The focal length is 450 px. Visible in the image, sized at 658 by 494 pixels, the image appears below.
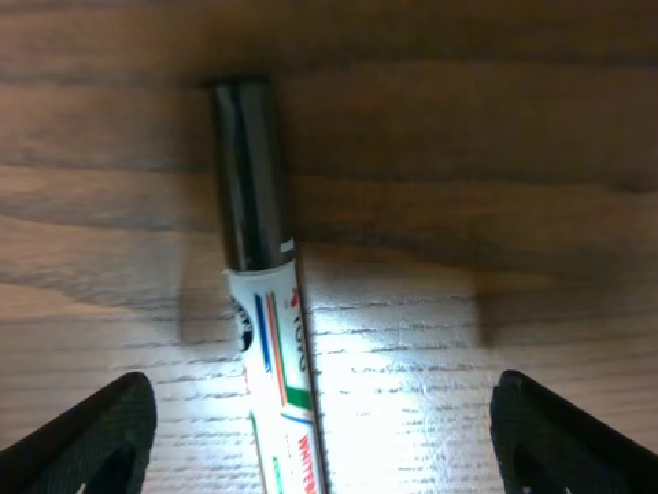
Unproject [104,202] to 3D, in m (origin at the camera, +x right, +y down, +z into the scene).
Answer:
(-0.053, -0.011, 0.104)

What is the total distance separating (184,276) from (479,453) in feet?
0.291

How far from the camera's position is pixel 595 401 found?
112 millimetres

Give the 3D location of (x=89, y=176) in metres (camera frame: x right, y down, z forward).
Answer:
(-0.056, -0.017, 0.102)

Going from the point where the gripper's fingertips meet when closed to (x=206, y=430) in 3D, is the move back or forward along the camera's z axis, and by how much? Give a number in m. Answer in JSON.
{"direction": "forward", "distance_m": 0.024}

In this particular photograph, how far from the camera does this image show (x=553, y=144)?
0.096m

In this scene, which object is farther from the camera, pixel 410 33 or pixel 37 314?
pixel 37 314

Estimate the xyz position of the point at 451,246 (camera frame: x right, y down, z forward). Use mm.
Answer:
(28, 0, 103)

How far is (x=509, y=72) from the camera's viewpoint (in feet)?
0.305

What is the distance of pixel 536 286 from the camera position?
0.343 ft

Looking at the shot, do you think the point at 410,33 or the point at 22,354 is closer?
the point at 410,33

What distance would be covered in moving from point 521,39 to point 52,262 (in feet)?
0.391

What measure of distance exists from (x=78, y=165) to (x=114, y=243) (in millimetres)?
20

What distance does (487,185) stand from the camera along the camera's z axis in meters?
0.099

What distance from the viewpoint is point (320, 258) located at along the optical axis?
105 millimetres

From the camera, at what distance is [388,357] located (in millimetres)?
111

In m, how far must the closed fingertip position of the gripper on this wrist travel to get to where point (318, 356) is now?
0.018

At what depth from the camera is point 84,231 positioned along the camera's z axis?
106 millimetres

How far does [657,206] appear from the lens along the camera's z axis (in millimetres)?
99

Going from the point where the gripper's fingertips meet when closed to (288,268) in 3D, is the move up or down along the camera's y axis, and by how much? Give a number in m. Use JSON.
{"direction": "up", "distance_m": 0.030}

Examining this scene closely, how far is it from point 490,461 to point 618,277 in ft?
0.188

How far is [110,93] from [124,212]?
0.088 feet

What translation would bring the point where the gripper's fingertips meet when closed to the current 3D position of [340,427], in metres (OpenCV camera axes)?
(0.005, 0.013, 0.022)

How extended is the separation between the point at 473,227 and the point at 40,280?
0.107m
